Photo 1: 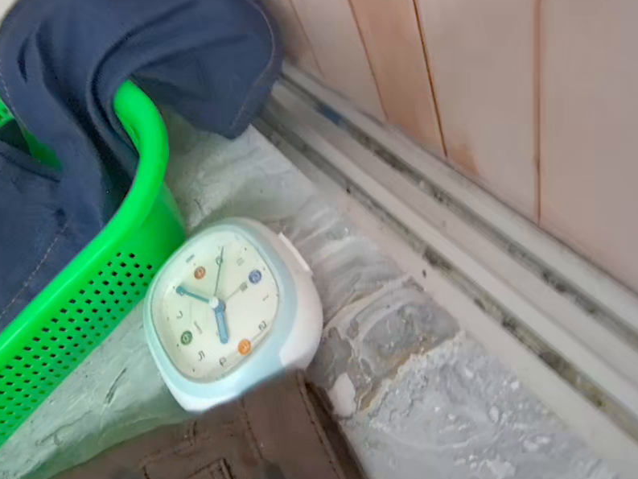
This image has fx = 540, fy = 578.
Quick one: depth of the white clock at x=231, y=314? Maybe 11.9 inches.
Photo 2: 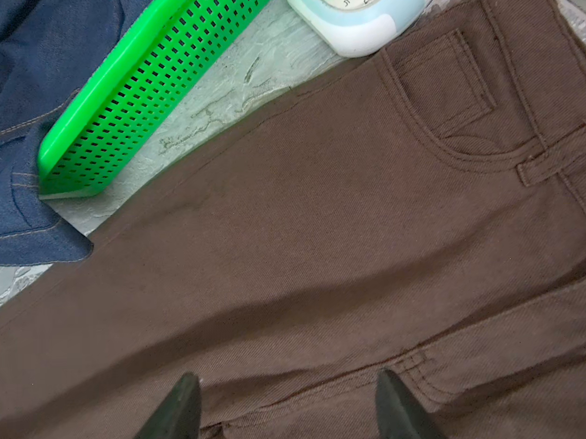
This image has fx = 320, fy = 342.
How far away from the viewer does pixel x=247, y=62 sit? Estimated at 10.7 inches.
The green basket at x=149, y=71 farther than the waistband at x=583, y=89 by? About 1.5 inches further away.
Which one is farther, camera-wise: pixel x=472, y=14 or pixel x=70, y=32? My answer is pixel x=70, y=32.
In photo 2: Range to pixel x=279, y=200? I'd estimate 9.4 inches.
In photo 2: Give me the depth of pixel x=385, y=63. That's 8.3 inches.
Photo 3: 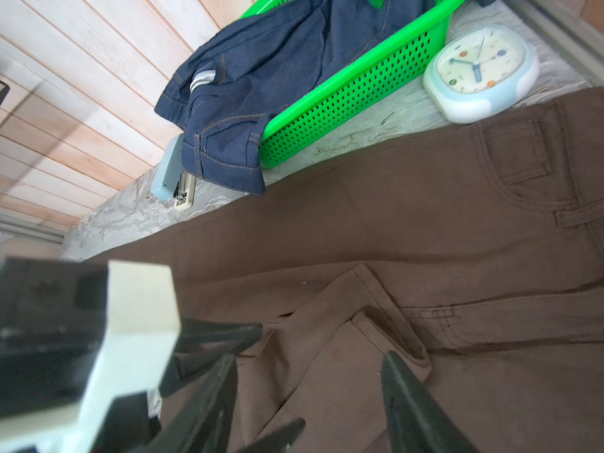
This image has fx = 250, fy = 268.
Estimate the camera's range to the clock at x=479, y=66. Depth: 10.7 inches.
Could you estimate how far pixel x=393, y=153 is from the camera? 12.1 inches.
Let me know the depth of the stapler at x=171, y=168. That's 18.8 inches.
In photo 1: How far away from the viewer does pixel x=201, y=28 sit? Roughly 12.9 inches from the viewpoint.
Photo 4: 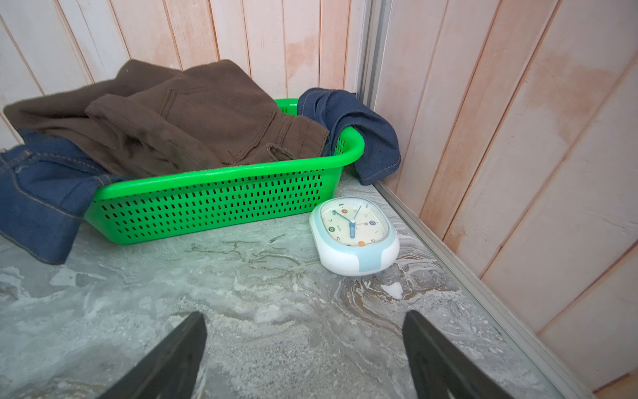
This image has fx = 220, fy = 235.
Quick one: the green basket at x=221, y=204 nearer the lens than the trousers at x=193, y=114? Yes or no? Yes.
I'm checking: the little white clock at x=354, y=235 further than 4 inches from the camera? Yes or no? Yes.
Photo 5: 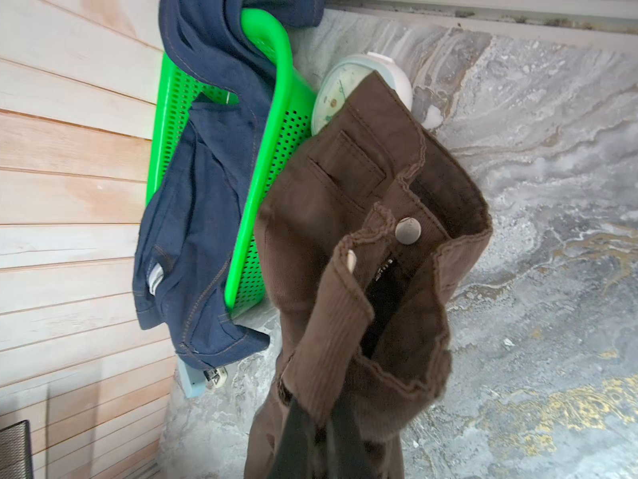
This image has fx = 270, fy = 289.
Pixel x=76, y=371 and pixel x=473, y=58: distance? Best guess: 30.3 inches.
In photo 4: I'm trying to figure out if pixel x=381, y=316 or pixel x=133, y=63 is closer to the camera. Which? Going with pixel x=381, y=316.
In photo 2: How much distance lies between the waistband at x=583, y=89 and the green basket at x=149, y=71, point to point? ~10.9 inches
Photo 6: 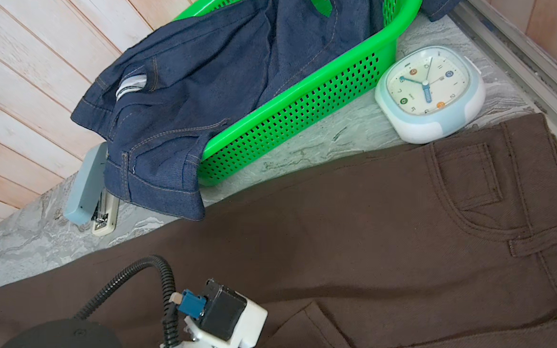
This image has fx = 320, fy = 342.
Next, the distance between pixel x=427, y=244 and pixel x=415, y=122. It's about 4.6 inches.
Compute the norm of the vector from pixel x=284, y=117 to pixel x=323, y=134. The distance is about 2.6 inches.
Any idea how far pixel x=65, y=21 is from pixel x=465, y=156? Close to 21.7 inches.
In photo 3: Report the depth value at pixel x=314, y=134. Pixel x=314, y=134 sits about 14.3 inches away.
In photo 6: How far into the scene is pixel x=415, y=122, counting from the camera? Depth: 12.9 inches.
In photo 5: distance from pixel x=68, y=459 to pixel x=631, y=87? Just about 41.0 inches.
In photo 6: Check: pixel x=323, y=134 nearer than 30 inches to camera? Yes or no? Yes.
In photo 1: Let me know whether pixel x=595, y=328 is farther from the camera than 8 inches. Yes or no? Yes.
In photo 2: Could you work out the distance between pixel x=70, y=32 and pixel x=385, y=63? Straight line: 11.3 inches.
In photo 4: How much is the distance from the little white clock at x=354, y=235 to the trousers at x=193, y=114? Close to 10.1 inches.
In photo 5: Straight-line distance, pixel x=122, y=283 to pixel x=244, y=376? Somewhere around 10.9 inches.
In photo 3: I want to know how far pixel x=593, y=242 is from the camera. The depth is 7.9 inches.
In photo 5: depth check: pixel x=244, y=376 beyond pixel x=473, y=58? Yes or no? Yes.
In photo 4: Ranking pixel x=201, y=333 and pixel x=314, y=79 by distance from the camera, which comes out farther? My answer is pixel x=314, y=79.
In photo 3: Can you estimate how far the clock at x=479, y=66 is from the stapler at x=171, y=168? I get 19.2 inches.
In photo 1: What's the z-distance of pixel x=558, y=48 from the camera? Around 9.3 inches.
